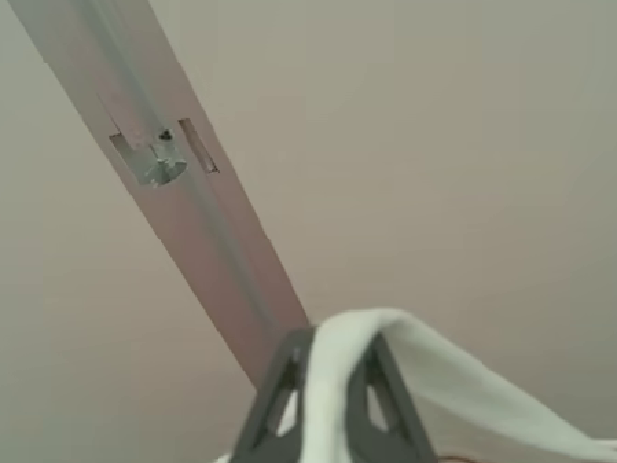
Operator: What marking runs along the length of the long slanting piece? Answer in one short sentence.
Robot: A paler greyish stripe runs along its length.
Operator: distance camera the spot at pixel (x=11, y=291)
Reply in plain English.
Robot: The spot at pixel (x=11, y=291) sits about 0.495 m away.
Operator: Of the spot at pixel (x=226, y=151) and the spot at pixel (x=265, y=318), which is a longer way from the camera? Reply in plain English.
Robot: Looks like the spot at pixel (x=265, y=318).
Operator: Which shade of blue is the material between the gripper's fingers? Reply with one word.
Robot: White
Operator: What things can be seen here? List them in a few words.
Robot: Cloth, gripper fingers, slotted rail, plain surface
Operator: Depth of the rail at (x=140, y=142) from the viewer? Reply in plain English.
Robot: Close to 0.395 m.
